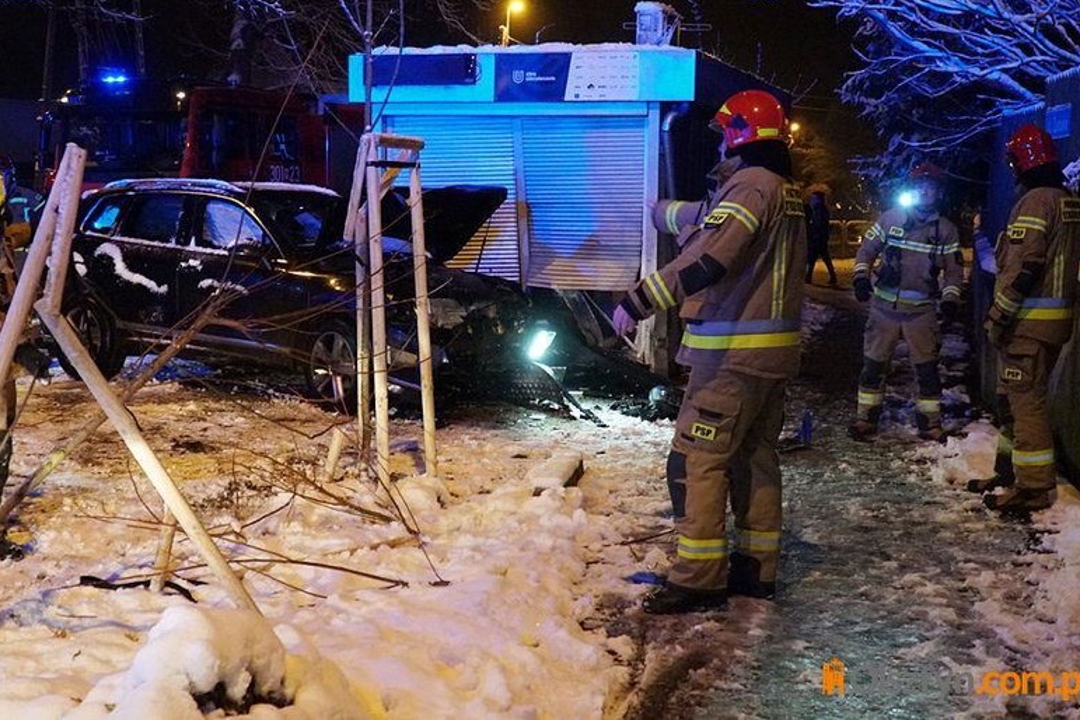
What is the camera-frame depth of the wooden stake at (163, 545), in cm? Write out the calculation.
Edge pixels: (171, 513), (157, 591)
Physical size parallel to the image plane ≈ 32.0 cm
Apparent size = √((171 − 157)² + (591 − 513)²) = 79 px
Focal length ≈ 1240 px
Depth = focal length × physical size / apparent size = 1240 × 32.0 / 79 = 502.3 cm
